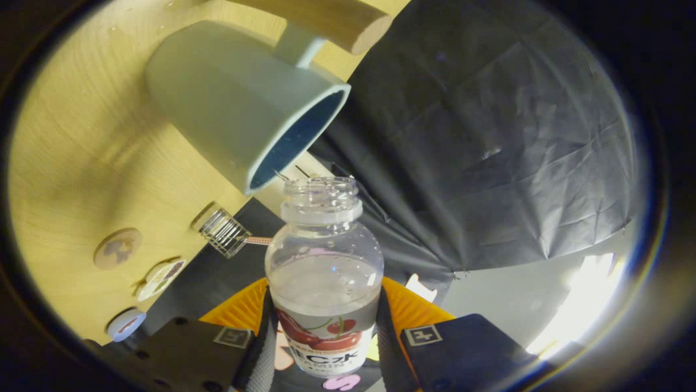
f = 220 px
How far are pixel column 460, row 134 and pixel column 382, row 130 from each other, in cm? Around 34.2 centimeters.
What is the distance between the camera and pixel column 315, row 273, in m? Around 0.089 meters.
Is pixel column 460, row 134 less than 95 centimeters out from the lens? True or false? True.
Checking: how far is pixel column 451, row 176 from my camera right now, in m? Around 0.907 meters.
